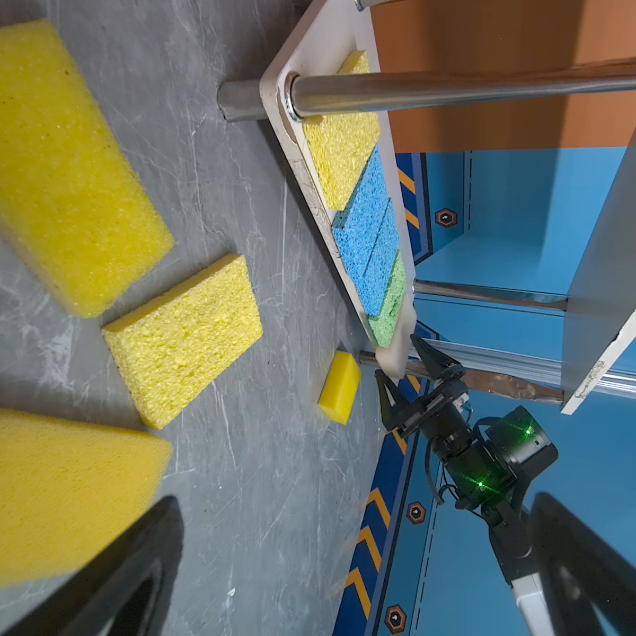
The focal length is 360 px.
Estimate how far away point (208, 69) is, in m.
0.268
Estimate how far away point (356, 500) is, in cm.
75.3
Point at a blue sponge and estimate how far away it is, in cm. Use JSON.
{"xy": [371, 288], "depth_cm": 42.3}
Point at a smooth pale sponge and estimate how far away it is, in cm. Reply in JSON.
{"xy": [382, 323], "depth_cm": 48.0}
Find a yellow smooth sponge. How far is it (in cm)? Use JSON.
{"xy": [28, 488], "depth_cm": 17.1}
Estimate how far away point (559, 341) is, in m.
0.885
